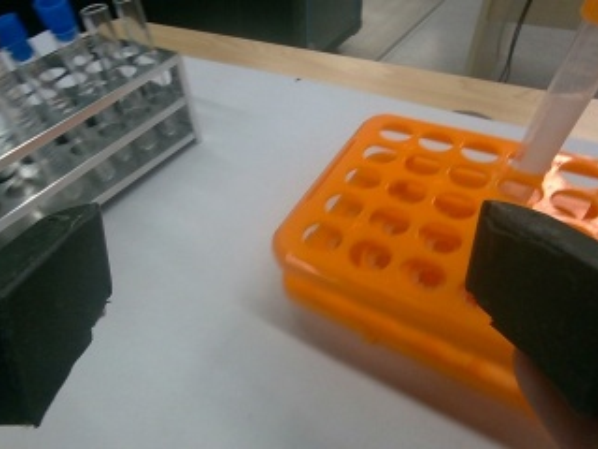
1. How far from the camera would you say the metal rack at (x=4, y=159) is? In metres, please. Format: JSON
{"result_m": 0.199}
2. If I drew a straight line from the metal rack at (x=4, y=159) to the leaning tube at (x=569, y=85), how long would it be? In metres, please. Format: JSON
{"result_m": 0.264}
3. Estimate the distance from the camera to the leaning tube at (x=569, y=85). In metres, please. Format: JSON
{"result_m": 0.172}
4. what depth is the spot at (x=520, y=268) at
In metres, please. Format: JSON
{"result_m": 0.081}
